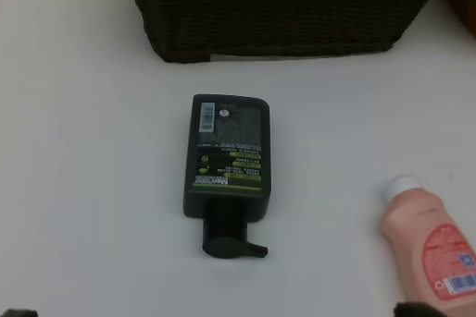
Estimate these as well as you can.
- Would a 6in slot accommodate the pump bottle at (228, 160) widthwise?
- Yes
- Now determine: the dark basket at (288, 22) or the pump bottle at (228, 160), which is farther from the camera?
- The dark basket
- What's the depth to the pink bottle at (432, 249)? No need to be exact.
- 15in
